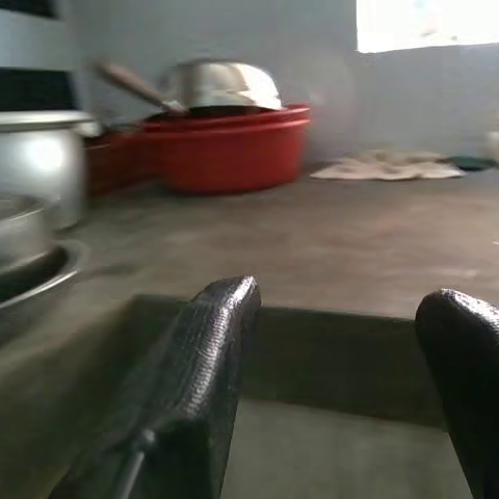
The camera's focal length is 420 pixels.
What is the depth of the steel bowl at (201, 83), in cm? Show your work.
True size ≈ 17.2 cm
Edges: (160, 82), (275, 85)
Size in pixels = √((275 − 160)² + (85 − 82)²) = 115 px
Depth = focal length × true size ÷ size in pixels = 420 × 17.2 ÷ 115 = 62.8 cm
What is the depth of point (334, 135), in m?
0.821
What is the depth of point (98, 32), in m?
0.868
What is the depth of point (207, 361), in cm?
6.4
